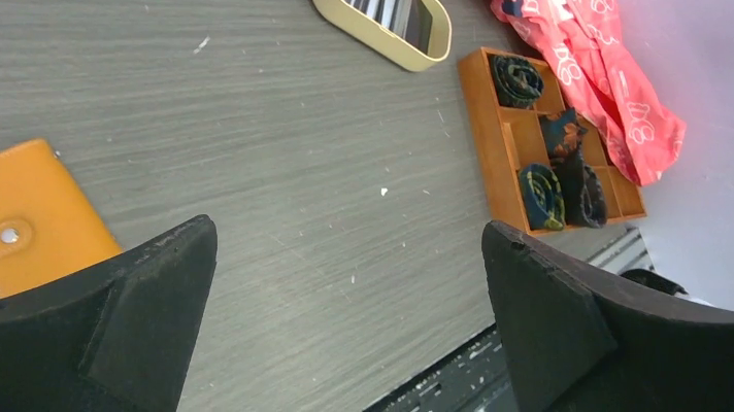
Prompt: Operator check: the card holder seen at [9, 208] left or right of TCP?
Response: Left, no doubt.

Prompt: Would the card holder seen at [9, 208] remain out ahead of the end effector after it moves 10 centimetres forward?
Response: no

